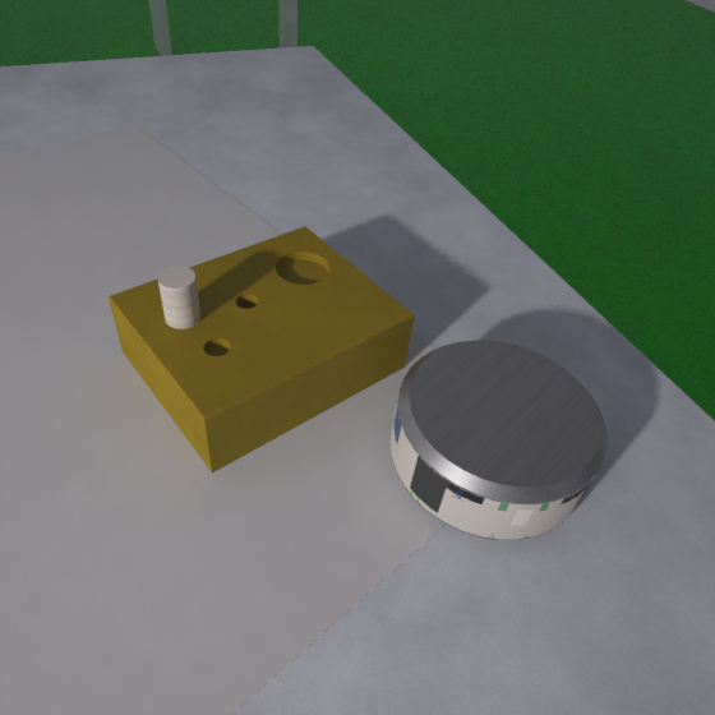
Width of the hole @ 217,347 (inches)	0.4 inches
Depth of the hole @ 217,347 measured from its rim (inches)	0.2 inches
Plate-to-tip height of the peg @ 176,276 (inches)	0.9 inches
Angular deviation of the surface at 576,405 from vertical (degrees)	90°
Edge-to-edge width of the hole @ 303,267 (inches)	1.1 inches
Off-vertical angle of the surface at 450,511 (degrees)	0°
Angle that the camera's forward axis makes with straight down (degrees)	45°
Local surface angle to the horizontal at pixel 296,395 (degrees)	90°
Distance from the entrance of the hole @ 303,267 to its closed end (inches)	0.2 inches
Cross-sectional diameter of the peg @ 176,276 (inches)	0.6 inches
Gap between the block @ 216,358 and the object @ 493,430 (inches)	0.8 inches
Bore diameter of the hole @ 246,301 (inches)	0.4 inches
